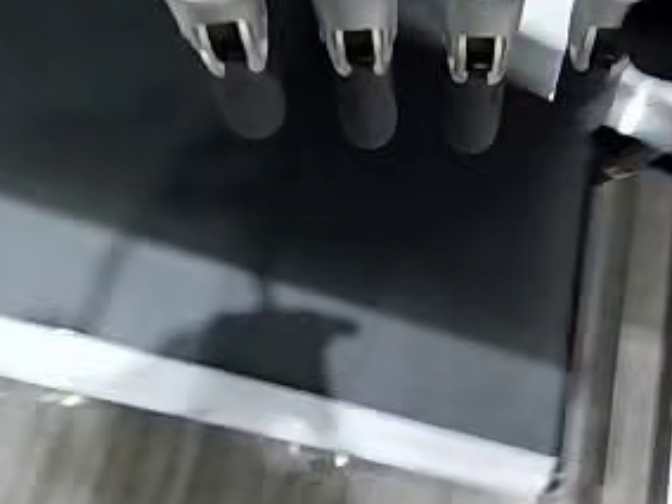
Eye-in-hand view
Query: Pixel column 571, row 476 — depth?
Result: 0.67 metres
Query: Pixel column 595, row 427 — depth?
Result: 0.69 metres
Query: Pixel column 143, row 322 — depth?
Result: 0.46 metres
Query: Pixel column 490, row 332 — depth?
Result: 0.52 metres
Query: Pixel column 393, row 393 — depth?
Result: 0.49 metres
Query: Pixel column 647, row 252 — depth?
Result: 0.78 metres
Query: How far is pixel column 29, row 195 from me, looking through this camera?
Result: 0.46 metres
